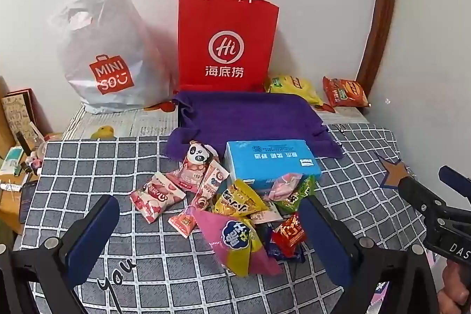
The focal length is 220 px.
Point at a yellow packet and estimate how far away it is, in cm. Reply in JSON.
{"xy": [239, 201], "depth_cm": 28.0}
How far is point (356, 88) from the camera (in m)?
0.631
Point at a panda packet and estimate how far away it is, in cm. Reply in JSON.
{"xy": [188, 177], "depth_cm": 33.7}
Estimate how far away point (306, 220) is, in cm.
9.3
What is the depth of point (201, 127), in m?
0.479
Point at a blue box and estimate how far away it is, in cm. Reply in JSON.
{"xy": [258, 163], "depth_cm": 33.2}
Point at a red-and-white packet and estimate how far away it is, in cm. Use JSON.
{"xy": [159, 192], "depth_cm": 32.5}
